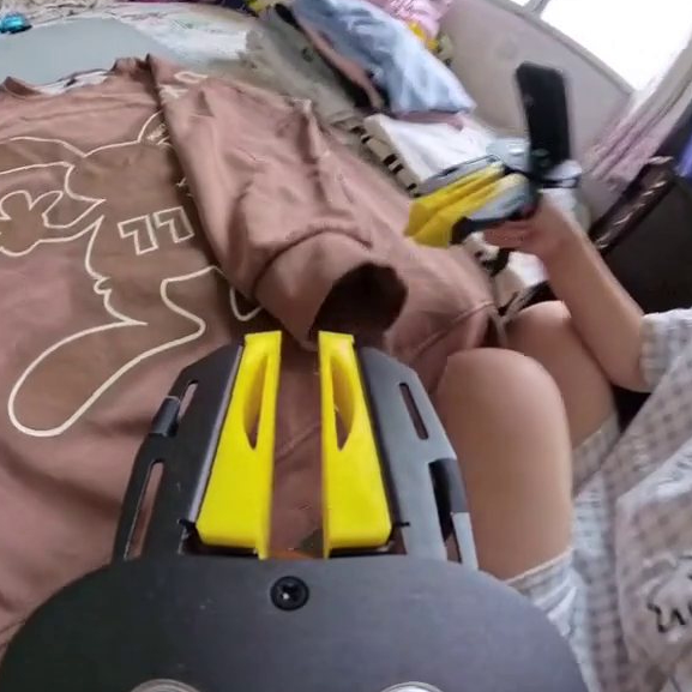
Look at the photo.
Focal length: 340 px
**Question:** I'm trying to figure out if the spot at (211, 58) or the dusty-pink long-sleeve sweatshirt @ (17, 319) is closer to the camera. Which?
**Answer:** The dusty-pink long-sleeve sweatshirt @ (17, 319)

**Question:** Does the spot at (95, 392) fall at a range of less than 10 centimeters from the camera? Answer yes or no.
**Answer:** No

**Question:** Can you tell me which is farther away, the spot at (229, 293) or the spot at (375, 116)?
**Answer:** The spot at (375, 116)

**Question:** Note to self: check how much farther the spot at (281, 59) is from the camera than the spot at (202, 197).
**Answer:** 28.4 centimeters

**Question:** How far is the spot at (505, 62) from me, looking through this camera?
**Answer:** 128.7 centimeters

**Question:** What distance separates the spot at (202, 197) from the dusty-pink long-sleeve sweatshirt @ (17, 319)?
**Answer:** 21.5 centimeters

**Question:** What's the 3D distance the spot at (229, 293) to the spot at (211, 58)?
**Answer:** 80.9 centimeters

